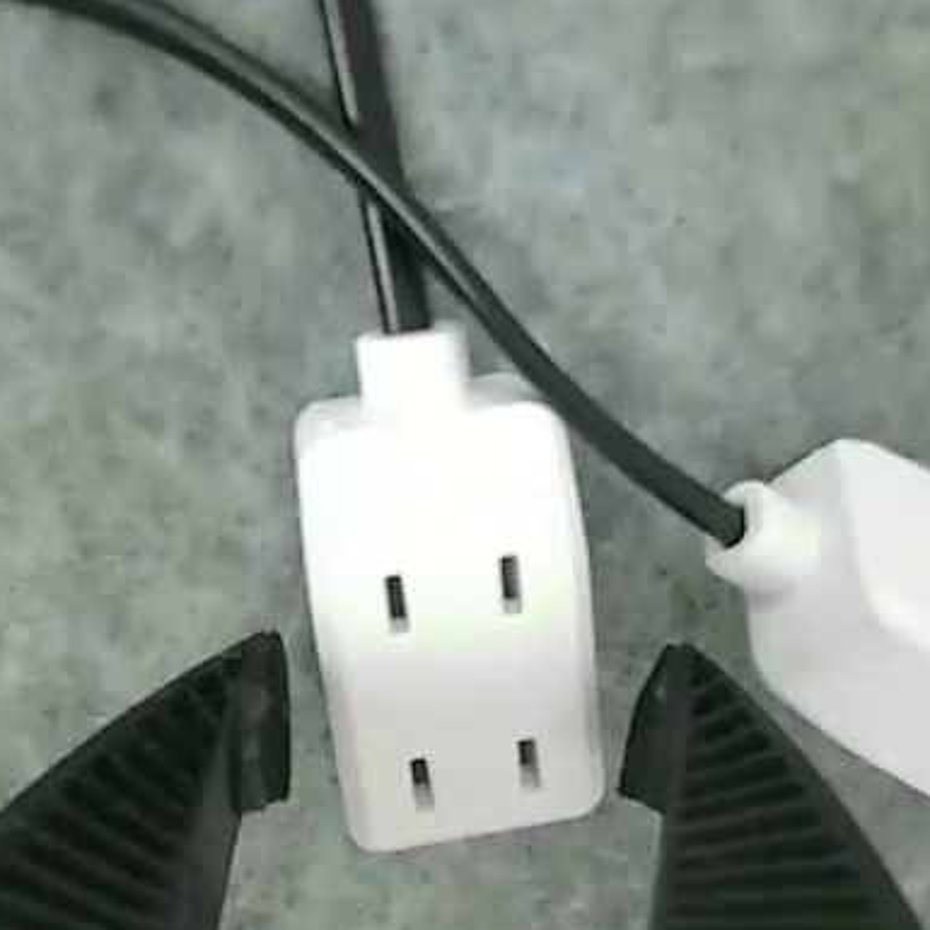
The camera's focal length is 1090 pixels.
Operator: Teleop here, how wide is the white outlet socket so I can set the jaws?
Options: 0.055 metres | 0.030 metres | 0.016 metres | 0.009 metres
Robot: 0.030 metres
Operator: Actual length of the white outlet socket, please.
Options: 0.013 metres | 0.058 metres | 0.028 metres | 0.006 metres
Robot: 0.058 metres
